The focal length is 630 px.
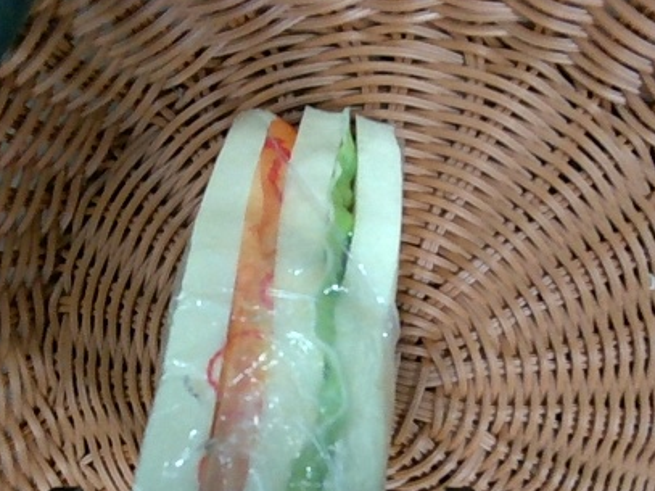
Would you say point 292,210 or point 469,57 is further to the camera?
point 469,57

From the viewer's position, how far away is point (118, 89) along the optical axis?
0.185m

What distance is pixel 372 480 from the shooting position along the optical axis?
0.122 m

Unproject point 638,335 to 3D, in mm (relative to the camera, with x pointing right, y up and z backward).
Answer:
(94, -27, -188)

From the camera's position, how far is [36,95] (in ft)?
0.562

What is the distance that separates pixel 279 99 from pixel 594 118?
0.093m

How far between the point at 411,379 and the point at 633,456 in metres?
0.074

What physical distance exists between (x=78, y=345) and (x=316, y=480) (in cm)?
12.0

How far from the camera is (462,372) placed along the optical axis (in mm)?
194

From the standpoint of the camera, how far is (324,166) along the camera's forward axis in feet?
0.533

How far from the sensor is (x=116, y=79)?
0.598ft

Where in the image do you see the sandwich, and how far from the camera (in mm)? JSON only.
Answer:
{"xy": [277, 435], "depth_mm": 119}

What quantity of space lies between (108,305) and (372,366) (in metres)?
0.107

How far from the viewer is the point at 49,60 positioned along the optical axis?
0.548 feet

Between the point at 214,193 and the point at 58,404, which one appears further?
the point at 58,404

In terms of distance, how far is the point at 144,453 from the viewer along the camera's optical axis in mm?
119

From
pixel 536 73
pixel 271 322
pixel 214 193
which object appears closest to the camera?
pixel 271 322

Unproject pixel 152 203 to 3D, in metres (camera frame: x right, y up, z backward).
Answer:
(-0.056, 0.013, -0.198)
